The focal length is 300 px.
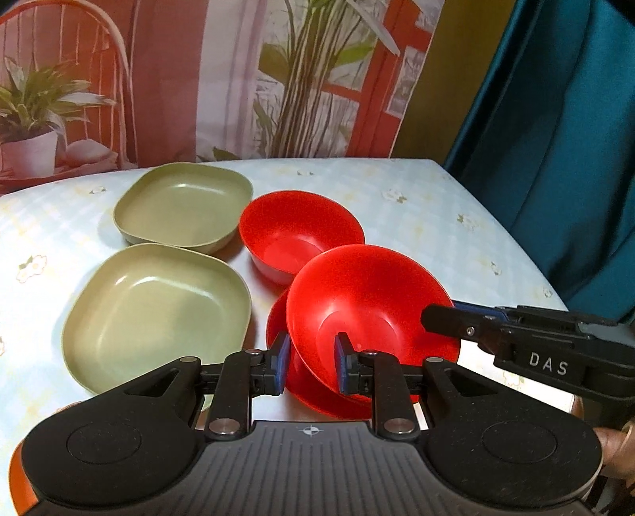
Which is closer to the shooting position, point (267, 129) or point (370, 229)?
point (370, 229)

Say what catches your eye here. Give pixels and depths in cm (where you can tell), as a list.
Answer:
- teal curtain (556, 138)
- held bowl (369, 301): 21.4 cm

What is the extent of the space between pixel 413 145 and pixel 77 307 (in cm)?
65.0

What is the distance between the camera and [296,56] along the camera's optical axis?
1.196ft

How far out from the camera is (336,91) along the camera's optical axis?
0.43 m

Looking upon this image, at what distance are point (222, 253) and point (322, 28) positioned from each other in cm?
35.5

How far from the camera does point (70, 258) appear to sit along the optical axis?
232mm

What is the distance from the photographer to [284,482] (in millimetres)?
44

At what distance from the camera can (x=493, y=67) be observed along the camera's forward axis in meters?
0.47

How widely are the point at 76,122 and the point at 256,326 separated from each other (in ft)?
1.38

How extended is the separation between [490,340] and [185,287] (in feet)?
0.74

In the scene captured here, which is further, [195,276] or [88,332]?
[195,276]

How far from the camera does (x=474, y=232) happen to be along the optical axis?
1.397 feet

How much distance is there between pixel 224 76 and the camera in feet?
1.18

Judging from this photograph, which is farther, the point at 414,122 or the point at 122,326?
the point at 414,122

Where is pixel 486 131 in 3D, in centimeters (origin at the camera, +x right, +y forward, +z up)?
(39.4, 53.4, 30.1)

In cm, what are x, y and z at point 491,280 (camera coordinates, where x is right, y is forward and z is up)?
(24.7, 35.4, -2.0)

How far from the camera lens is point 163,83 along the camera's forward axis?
0.33 meters
